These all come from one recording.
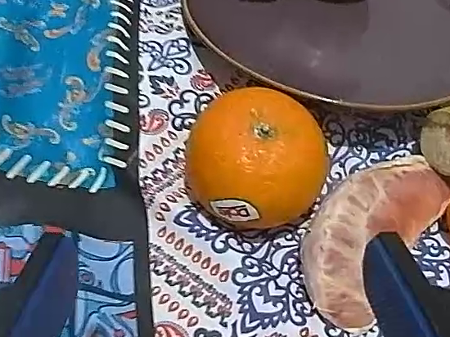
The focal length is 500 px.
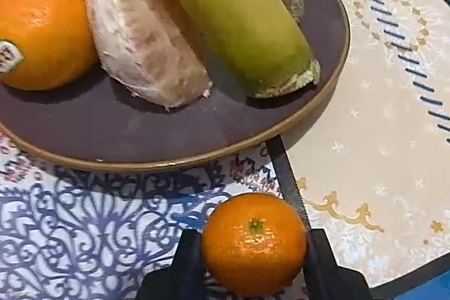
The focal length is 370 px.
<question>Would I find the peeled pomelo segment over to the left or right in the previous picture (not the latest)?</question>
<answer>right</answer>
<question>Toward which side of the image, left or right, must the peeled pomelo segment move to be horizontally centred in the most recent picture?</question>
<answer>right</answer>
